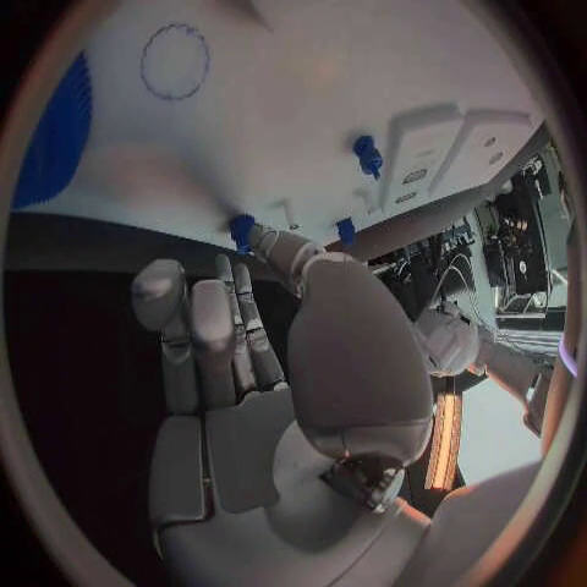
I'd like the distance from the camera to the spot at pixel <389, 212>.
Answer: 0.185 m.
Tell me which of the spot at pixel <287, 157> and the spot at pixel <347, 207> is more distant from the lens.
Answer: The spot at pixel <347, 207>.
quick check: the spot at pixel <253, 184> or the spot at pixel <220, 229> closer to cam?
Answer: The spot at pixel <253, 184>.
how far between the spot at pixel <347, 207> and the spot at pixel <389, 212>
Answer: 0.076 m.
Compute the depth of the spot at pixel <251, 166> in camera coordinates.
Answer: 0.082 m.
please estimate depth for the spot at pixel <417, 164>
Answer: 0.093 m.
